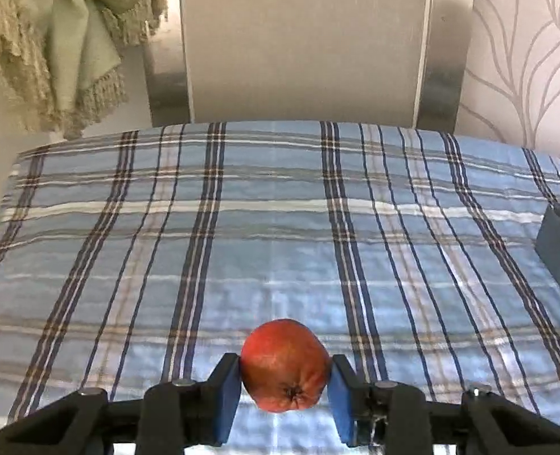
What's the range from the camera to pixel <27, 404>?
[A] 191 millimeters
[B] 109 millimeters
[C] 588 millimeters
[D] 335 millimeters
A

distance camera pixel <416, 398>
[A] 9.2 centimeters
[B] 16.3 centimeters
A

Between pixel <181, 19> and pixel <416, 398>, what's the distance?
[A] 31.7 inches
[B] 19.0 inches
B

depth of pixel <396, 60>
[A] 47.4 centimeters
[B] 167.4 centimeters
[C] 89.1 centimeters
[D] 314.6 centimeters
A

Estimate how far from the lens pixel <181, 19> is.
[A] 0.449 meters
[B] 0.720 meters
A

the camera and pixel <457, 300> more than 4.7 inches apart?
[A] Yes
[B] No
A

